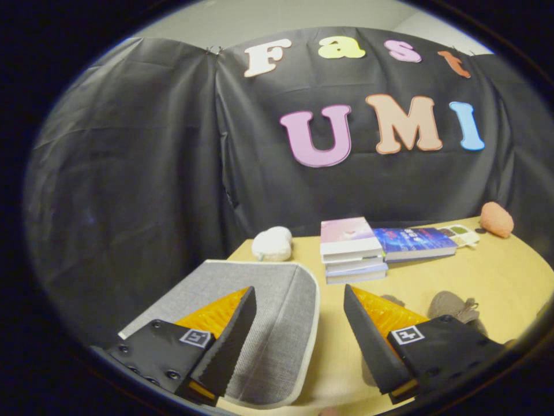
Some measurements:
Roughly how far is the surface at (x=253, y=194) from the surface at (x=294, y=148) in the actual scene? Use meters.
0.317
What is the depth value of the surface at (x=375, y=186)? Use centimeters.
76.0
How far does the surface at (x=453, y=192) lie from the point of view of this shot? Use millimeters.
622
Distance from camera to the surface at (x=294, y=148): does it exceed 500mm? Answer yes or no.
yes
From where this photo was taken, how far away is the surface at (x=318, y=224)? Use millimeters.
890
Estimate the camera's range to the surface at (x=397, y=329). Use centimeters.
6.3
